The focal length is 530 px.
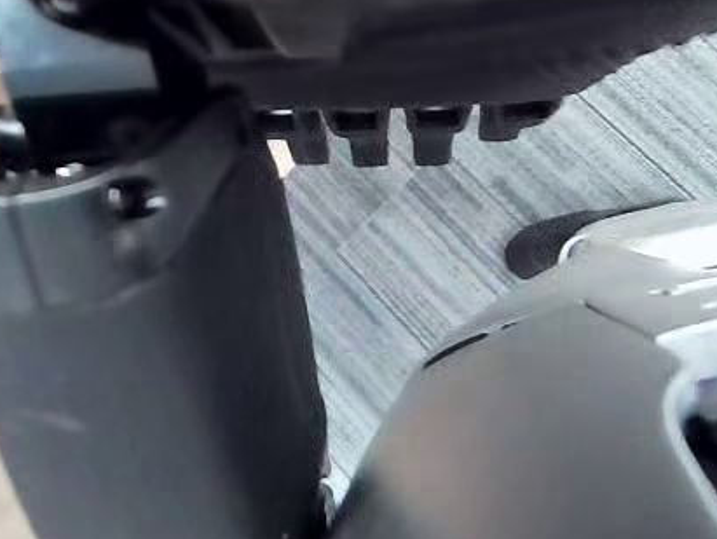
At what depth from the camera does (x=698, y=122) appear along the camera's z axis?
536 mm

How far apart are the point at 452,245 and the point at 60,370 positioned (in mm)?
583

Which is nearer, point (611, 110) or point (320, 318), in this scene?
point (611, 110)

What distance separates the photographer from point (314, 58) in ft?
0.187

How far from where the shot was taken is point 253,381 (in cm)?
6.1

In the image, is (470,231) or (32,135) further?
(470,231)

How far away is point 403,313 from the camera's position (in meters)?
0.638

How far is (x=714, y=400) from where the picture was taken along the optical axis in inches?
2.49

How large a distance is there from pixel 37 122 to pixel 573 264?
0.186m

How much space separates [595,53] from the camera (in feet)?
0.191

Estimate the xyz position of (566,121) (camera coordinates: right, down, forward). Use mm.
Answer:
(233, -166, 574)

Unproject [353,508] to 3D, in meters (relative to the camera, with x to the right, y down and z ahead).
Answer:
(-0.001, 0.036, 0.082)

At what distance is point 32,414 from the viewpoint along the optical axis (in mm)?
54

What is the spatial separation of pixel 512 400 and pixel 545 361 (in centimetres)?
1.5

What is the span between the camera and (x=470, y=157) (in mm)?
606

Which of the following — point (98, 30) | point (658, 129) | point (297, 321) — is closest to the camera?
point (98, 30)

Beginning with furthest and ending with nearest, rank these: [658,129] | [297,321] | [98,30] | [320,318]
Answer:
[320,318] > [658,129] > [297,321] > [98,30]

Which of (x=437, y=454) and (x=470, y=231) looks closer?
(x=437, y=454)

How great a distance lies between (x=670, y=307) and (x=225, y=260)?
10.9cm

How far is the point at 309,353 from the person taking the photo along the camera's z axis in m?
0.078

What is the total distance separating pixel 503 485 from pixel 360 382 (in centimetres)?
59.8

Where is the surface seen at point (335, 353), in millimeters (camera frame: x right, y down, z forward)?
(-27, 105, 664)

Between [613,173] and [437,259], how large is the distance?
8.49 inches
